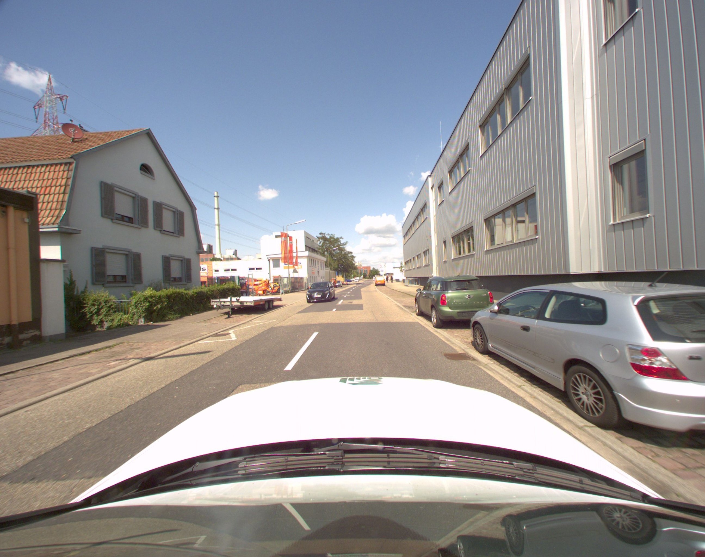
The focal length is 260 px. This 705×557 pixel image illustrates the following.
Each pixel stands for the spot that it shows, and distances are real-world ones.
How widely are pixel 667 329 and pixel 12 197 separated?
12.7 meters

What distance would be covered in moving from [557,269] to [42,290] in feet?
50.3

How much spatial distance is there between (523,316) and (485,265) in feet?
35.7

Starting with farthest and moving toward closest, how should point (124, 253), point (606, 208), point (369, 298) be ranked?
point (369, 298) → point (124, 253) → point (606, 208)

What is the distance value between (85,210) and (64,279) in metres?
5.53

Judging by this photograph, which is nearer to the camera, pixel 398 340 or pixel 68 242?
pixel 398 340

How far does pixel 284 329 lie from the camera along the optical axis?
8.37 metres

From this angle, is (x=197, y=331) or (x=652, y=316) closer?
(x=652, y=316)

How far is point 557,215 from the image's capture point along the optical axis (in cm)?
819

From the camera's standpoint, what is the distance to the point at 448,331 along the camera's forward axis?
295 inches

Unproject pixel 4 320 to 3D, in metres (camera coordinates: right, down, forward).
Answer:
(-8.94, 1.09, 6.69)

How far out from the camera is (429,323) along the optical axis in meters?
8.85

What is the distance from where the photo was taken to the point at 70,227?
10.6 meters

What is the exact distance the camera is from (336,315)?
11.4 m

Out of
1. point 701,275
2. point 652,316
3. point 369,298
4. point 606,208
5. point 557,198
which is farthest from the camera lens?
point 369,298

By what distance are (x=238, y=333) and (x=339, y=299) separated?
12589 millimetres

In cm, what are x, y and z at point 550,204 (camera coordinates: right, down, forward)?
(623, -230, 850)

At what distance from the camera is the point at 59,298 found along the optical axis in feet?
25.6

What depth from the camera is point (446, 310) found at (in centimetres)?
762

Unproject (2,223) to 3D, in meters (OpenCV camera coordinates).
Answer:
(-9.02, -1.33, 6.71)

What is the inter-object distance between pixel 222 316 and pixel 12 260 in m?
6.83

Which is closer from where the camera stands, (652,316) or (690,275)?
(652,316)

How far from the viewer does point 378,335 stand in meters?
6.99
